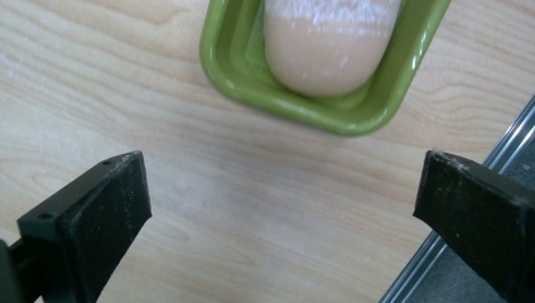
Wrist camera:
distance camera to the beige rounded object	0.106 metres
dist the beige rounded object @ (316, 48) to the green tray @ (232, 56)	0.036 metres
